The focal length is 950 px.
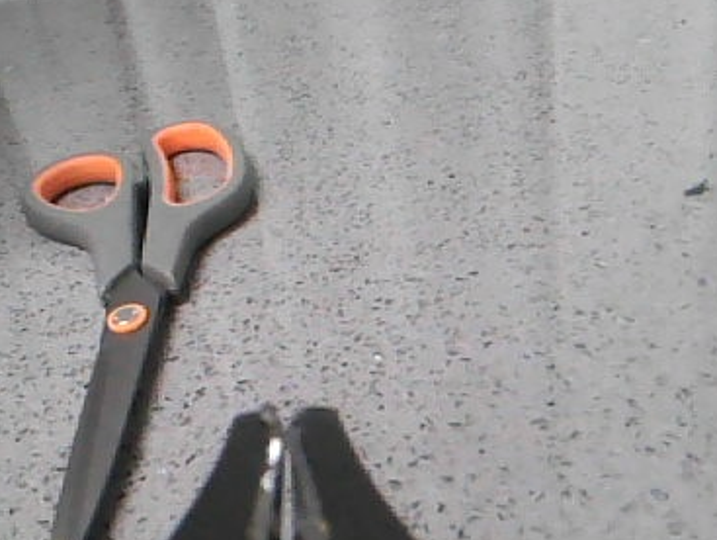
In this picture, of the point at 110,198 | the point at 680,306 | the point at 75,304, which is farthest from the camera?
the point at 110,198

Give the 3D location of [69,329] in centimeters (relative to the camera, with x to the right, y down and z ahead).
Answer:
(-8.1, 1.7, 26.5)

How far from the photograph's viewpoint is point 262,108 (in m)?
0.379

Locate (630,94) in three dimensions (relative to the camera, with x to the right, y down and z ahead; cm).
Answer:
(9.5, -6.2, 34.4)

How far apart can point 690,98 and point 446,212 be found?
10.4 cm

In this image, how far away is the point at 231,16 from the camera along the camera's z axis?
0.480m

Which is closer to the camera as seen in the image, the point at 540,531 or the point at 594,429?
the point at 540,531

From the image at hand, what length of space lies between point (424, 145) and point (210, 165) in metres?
0.077

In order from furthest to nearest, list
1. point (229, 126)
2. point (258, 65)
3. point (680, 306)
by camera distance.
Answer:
point (258, 65) > point (229, 126) > point (680, 306)

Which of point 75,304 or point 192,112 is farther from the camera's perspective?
point 192,112

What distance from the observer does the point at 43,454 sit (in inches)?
8.78

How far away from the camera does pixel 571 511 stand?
19.4 cm

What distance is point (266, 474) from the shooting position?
0.314 feet

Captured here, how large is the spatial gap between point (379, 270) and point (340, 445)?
0.555 ft

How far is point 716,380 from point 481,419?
5.2 centimetres

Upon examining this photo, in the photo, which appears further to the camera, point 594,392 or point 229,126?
point 229,126

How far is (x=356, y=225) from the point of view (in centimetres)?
29.3

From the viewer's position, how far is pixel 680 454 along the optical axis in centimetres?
20.3

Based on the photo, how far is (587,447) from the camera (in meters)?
0.207

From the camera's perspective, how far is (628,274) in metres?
0.256

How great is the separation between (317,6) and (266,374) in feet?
0.936

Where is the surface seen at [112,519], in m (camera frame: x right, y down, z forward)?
(-0.053, 0.053, 0.205)

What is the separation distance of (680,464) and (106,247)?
167 millimetres
